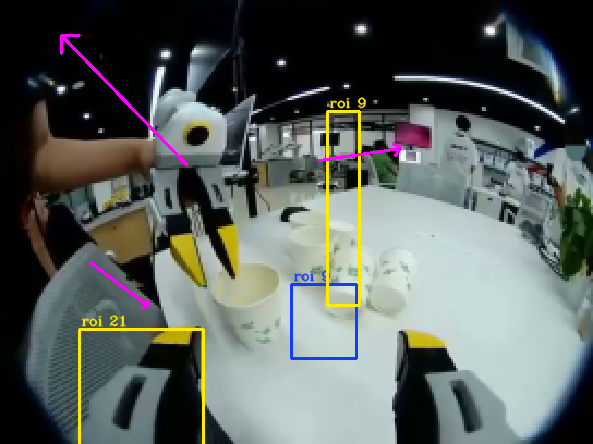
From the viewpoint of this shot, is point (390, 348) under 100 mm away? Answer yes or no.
No.
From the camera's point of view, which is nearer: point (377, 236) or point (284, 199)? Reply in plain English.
Point (377, 236) is closest.
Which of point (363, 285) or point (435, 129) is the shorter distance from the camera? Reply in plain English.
I'd say point (363, 285).
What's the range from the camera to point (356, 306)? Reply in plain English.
Point (356, 306) sits about 228 mm away.
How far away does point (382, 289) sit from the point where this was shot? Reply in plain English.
Approximately 232 mm.
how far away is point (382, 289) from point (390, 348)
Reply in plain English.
Around 79 mm, point to point.
